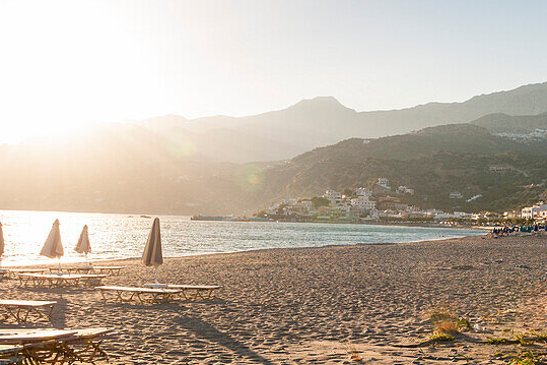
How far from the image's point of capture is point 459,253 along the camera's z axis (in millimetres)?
33226

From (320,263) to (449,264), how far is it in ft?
19.7

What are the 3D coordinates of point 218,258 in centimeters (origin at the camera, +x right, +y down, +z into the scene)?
(-282, 426, 3225)

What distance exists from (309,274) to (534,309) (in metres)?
11.1

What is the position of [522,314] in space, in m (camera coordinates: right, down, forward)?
(4.98, 2.65, 10.72)

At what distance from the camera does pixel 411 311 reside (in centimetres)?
1177

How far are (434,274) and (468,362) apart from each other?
46.0 ft

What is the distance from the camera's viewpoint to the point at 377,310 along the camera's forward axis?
1208 centimetres

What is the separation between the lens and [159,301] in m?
15.0

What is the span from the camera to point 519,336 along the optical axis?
826 centimetres

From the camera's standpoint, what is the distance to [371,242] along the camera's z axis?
2263 inches

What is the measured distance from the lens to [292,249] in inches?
1631

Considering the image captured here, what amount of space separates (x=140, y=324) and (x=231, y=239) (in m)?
51.8

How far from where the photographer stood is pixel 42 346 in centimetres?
788

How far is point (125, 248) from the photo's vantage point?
2053 inches

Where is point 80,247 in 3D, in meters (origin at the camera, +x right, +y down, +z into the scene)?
(-6.61, 2.39, 21.69)

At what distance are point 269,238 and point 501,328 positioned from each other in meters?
57.9
